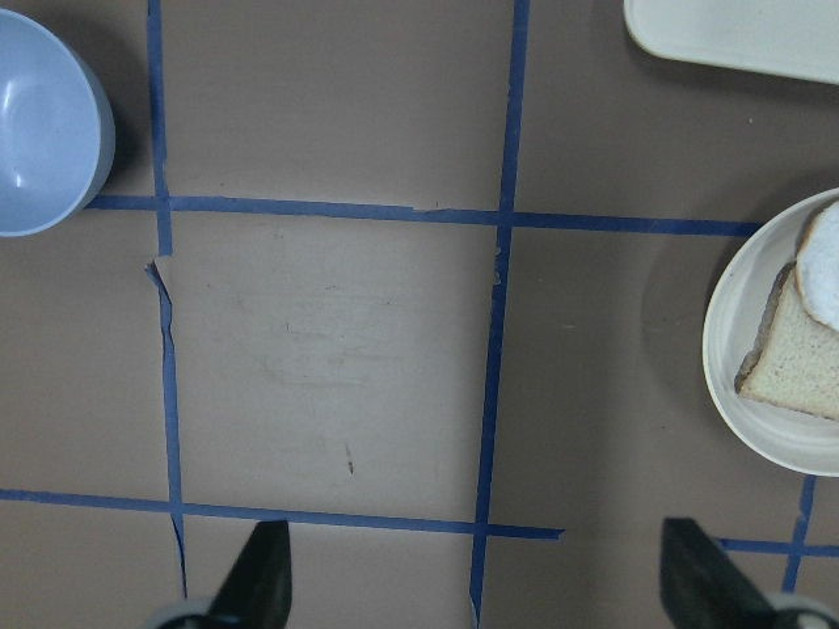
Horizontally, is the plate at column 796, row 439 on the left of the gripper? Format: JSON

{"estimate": false}

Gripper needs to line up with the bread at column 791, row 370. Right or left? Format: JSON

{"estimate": "right"}

